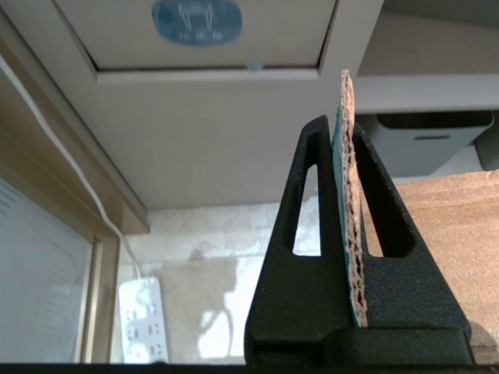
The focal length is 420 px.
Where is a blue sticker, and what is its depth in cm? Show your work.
Pixel: (197, 19)
Edges: (153, 19), (241, 19)
Size in pixels = 241 - 153 = 88 px
True size: about 9.9 cm
Depth = focal length * true size / size in pixels = 420 * 9.9 / 88 = 47.2 cm
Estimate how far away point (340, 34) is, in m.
0.514
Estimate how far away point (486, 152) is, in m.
1.111
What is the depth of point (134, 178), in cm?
84.2
